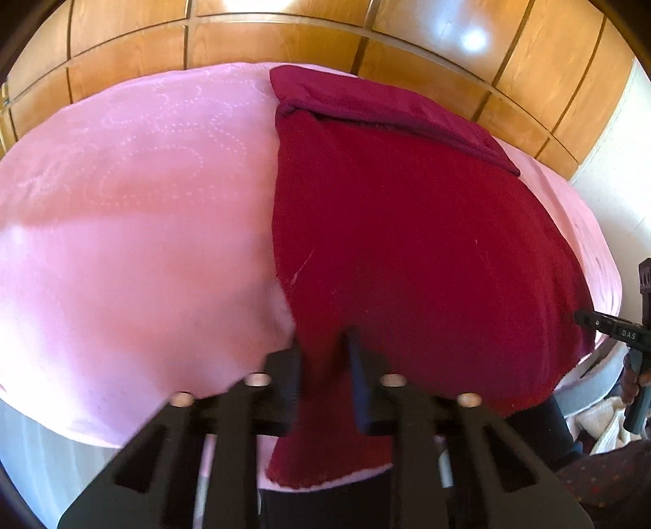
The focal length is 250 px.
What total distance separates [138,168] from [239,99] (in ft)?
0.554

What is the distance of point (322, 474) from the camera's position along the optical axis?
8.3 centimetres

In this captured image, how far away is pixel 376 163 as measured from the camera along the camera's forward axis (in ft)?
0.656

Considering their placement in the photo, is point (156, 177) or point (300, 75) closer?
point (156, 177)

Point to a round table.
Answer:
(586,368)

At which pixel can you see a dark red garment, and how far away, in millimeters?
(407, 228), 164 millimeters

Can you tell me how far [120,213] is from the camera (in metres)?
0.121

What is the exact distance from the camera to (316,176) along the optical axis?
0.170 metres

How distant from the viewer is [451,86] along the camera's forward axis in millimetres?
439

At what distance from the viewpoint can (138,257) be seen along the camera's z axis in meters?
0.109

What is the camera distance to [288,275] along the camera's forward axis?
0.414 feet

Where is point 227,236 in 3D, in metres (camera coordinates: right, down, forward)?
(-0.053, -0.021, 0.130)

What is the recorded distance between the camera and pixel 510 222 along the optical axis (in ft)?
0.695

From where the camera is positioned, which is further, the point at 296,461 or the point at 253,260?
the point at 253,260

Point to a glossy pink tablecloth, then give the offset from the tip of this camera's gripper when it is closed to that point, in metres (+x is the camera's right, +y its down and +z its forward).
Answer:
(134, 228), offset (-0.112, -0.062, -0.012)

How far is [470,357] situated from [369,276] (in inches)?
3.00

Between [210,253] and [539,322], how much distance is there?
0.235 meters

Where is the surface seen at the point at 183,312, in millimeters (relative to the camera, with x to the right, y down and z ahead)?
(-63, 17, 101)

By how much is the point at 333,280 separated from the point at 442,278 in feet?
0.233

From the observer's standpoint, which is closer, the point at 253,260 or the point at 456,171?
the point at 253,260
